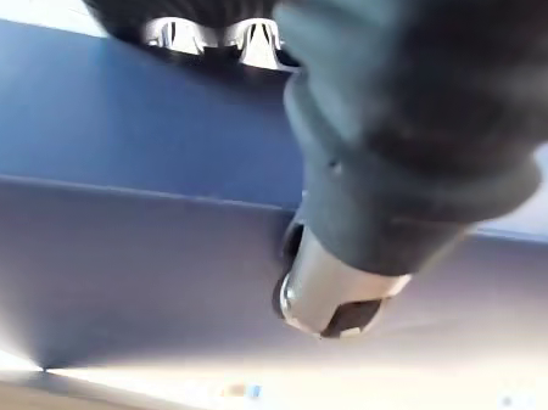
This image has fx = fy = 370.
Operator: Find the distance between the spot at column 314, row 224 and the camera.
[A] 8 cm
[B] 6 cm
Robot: [A] 8 cm
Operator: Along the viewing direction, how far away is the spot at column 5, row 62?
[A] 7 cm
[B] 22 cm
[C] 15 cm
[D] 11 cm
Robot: [D] 11 cm
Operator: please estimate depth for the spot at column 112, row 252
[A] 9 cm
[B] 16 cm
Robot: [A] 9 cm
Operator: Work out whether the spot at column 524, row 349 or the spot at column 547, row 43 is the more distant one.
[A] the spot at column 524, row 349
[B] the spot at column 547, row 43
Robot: [A] the spot at column 524, row 349
